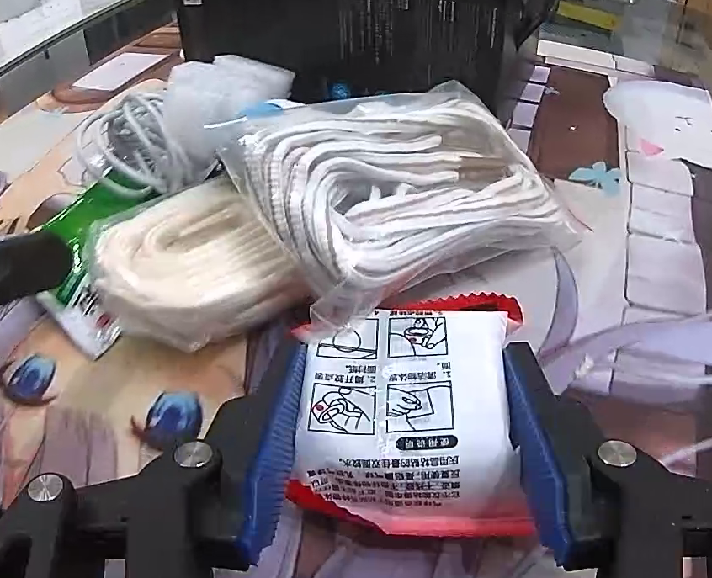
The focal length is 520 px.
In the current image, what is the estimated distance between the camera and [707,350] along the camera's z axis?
13.9cm

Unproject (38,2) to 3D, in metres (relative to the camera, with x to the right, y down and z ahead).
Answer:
(-0.922, -0.757, 1.081)

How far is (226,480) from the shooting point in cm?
7.8

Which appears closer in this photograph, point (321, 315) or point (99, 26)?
point (321, 315)

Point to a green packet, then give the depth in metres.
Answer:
(81, 229), 0.171 metres

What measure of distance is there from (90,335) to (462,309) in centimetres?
11.9

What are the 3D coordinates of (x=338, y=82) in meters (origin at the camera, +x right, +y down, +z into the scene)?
(-0.009, -0.096, 0.227)

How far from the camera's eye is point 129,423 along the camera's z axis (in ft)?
0.448

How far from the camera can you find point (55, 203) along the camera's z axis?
215 mm

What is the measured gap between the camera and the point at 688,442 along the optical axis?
0.389ft

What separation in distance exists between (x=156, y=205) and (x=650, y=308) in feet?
0.564

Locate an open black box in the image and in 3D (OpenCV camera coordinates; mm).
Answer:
(363, 18), at (1, -114, 198)

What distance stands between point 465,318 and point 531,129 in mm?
151

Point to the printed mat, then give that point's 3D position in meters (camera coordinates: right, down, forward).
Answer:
(674, 321), at (0.105, 0.014, 0.148)

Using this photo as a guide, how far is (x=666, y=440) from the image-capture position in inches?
4.72

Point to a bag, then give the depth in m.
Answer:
[194, 262], 0.148 m

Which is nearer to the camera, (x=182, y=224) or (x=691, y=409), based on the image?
(x=691, y=409)

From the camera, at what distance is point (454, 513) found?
4.01 inches

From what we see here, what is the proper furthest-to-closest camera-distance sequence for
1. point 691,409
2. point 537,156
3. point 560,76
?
point 560,76 → point 537,156 → point 691,409

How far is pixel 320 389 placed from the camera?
0.377 ft

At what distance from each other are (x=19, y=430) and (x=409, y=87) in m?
0.202
